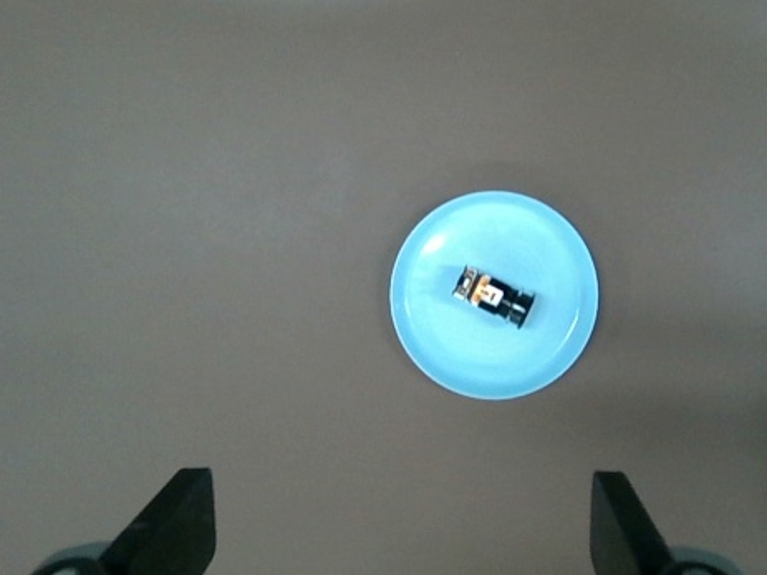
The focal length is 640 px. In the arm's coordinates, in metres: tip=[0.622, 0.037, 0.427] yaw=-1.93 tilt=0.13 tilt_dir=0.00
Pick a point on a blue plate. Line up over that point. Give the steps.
Blue plate: at (501, 232)
Going straight down, the gripper lands at: (454, 346)
Error right in the picture ≈ 0.046 m
Error up in the picture ≈ 0.103 m
Picture right, in the arm's axes = (cos(yaw), sin(yaw)) = (cos(-1.93), sin(-1.93)) = (-0.352, -0.936)
Picture up, in the arm's axes = (-sin(yaw), cos(yaw)) = (0.936, -0.352)
Move = error right * picture right + error up * picture up = 0.046 * (-0.352, -0.936) + 0.103 * (0.936, -0.352) = (0.080, -0.079) m
Goal = tip + move = (0.622, 0.037) + (0.080, -0.079) = (0.702, -0.042) m
Distance to move = sqrt(0.080^2 + (-0.079)^2) = 0.112 m
Lined up already (within 0.02 m)? 0.112 >= 0.02, so no
